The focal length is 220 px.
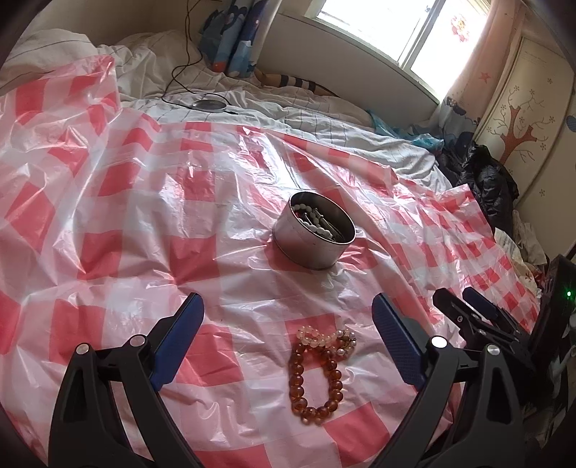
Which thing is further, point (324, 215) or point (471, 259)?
point (471, 259)

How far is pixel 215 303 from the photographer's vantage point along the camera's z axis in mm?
192

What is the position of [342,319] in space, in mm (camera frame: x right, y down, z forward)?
(62, 94, 227)

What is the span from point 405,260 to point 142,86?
810mm

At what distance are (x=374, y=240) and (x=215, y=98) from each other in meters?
0.60

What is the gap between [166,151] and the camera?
302mm

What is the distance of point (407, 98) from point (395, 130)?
23.9 centimetres

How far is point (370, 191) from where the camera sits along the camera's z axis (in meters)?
0.50

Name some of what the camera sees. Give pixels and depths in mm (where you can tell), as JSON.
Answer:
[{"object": "round metal tin", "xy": [314, 237], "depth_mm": 240}, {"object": "red-and-white checked plastic sheet", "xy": [126, 223], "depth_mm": 195}, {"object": "amber bead bracelet", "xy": [317, 382]}]

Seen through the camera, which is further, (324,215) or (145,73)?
(145,73)

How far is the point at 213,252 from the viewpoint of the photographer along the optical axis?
22.6 cm

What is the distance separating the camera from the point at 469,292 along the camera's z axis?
0.20 m

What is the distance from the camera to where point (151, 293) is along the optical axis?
175 mm

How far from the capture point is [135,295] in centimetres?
15.8

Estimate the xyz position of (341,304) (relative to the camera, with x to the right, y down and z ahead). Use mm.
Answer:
(64, 80, 242)

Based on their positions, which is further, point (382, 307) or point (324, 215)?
point (324, 215)

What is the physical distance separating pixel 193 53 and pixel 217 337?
0.90 m

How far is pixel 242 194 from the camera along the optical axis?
29.9 cm
